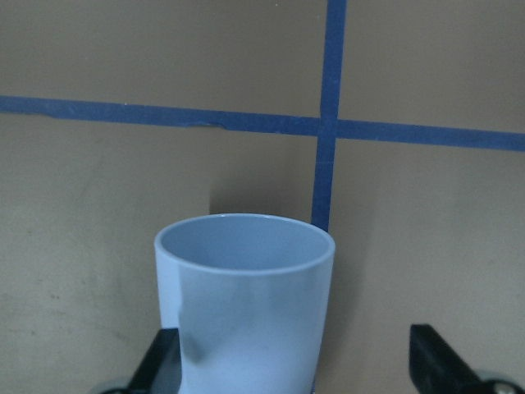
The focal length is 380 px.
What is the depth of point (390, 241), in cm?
21.4
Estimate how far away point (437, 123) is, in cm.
20.6
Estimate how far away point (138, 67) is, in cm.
19.7
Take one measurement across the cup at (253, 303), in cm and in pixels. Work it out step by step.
Real span ~ 7.0 cm
Endpoints: (160, 303), (326, 303)
Apparent span = 326 - 160 = 166 px
